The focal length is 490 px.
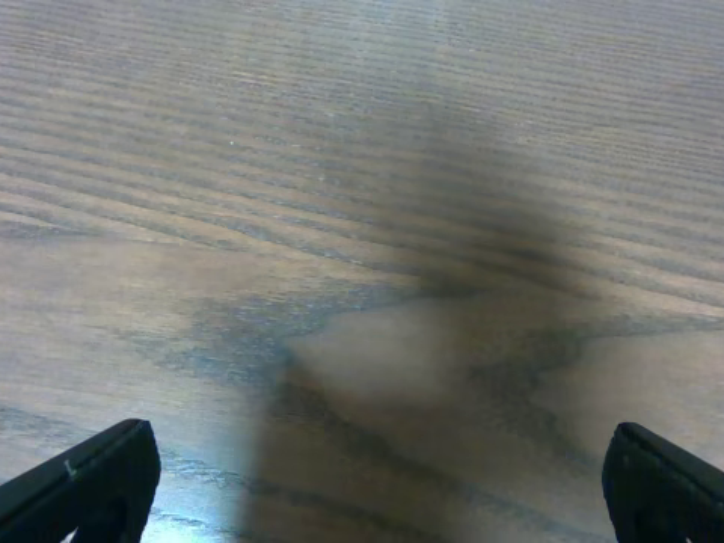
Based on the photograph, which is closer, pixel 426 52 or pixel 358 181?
pixel 358 181

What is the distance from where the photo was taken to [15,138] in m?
0.196

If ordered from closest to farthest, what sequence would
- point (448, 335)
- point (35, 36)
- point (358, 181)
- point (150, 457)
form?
point (150, 457), point (448, 335), point (358, 181), point (35, 36)

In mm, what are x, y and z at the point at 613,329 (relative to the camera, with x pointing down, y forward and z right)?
(21, 173, 91)

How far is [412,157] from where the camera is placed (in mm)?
196

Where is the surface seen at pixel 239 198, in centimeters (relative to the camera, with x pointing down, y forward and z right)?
(-2.8, 18.9, -4.7)

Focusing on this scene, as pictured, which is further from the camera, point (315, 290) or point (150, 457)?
point (315, 290)

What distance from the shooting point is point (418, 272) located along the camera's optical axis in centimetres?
18.0

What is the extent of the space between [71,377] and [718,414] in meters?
0.220

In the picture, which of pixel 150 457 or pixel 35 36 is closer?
pixel 150 457

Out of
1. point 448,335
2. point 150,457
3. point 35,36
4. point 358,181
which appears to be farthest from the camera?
point 35,36

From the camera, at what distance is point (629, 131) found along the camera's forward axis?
0.665 feet

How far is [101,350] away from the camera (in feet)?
0.552

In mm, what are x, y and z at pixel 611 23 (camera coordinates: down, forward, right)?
(-116, 223, 116)

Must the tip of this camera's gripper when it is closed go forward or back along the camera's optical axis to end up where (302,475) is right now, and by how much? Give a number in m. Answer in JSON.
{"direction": "forward", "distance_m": 0.061}

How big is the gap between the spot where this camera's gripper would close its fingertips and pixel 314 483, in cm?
7.0

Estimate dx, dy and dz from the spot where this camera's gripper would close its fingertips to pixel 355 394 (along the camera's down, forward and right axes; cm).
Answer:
(0.7, 7.0, -0.4)

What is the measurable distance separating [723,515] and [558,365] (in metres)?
0.109

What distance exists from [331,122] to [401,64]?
0.043m

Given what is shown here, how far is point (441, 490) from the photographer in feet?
0.508

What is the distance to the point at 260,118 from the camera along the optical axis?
0.201 meters

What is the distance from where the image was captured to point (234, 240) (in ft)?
0.600

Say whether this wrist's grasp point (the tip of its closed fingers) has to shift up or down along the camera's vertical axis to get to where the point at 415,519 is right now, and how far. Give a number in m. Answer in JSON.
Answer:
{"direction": "down", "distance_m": 0.044}

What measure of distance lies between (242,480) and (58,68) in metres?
0.184

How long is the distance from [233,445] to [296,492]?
2.5 centimetres

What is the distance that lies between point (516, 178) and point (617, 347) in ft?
0.243

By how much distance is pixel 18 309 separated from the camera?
6.80 inches
